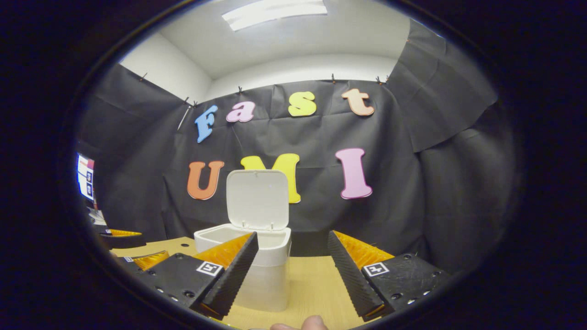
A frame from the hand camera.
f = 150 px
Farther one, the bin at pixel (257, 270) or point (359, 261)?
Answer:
the bin at pixel (257, 270)
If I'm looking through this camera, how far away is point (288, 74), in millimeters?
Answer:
1617 millimeters
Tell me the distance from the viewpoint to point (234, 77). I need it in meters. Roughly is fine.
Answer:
1.85 meters
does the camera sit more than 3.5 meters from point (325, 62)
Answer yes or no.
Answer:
no
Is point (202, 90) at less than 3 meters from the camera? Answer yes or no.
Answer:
yes
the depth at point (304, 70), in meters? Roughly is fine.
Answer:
1.60 meters
